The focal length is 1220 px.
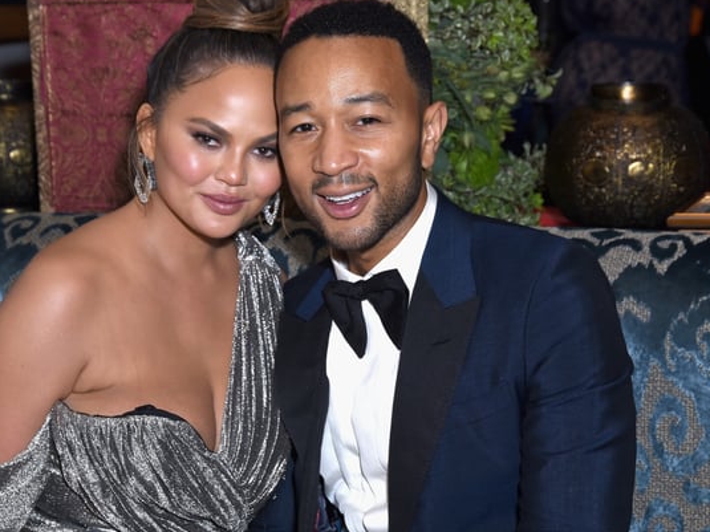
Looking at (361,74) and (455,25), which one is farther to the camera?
(455,25)

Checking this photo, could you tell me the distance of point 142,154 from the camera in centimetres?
205

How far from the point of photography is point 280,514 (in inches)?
82.7

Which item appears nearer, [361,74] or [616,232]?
[361,74]

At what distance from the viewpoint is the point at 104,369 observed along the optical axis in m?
1.88

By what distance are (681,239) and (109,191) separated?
1192 millimetres

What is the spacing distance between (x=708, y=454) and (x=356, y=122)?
0.84 m

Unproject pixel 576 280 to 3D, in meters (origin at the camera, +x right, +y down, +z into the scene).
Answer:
(0.32, 0.02, 1.79)

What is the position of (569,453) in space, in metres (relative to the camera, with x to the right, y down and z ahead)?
(0.30, 0.26, 1.71)

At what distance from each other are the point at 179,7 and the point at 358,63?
759 millimetres

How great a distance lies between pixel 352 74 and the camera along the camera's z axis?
183 cm

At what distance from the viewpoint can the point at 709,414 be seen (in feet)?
6.89

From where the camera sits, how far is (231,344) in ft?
6.88

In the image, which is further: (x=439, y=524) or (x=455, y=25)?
(x=455, y=25)

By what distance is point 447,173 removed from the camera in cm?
238

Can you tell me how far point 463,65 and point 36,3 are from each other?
93 cm

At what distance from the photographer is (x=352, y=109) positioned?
184 cm

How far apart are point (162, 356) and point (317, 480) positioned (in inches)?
12.6

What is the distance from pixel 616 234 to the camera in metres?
2.27

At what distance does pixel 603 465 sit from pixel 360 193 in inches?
20.8

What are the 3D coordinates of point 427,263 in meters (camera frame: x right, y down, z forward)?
(0.11, 0.00, 1.89)
